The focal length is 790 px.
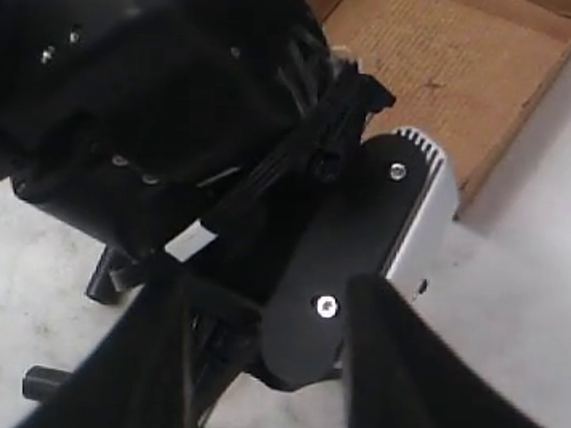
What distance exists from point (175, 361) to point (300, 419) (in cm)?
31.1

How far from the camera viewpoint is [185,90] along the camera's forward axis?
188 millimetres

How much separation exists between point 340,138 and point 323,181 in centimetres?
1.4

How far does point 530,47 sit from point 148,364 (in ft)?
1.342

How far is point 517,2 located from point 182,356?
0.416 metres

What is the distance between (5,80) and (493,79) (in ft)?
1.056

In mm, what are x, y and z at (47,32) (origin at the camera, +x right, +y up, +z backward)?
(-58, 44, -187)

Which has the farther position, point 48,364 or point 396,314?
point 48,364

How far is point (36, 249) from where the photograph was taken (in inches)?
19.49

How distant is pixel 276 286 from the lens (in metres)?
0.229

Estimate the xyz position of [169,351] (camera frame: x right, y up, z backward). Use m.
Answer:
(-0.014, -0.017, -0.098)

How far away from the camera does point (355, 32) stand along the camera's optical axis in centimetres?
49.2

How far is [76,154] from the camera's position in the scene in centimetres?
20.1

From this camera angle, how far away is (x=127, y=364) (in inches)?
3.56

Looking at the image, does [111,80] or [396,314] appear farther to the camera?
[111,80]

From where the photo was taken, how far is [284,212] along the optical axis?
23.6 centimetres

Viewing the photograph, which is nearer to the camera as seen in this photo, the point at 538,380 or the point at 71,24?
the point at 71,24

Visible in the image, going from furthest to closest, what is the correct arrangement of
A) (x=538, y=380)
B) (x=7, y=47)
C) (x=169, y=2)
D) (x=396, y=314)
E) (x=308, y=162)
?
(x=538, y=380), (x=308, y=162), (x=7, y=47), (x=169, y=2), (x=396, y=314)

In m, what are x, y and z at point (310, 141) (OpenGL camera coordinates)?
(0.007, 0.020, -0.215)

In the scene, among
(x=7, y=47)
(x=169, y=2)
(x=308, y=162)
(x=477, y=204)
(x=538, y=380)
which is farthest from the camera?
(x=477, y=204)

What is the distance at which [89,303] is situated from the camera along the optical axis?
0.467 m

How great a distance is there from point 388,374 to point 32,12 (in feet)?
0.470

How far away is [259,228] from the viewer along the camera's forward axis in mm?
237
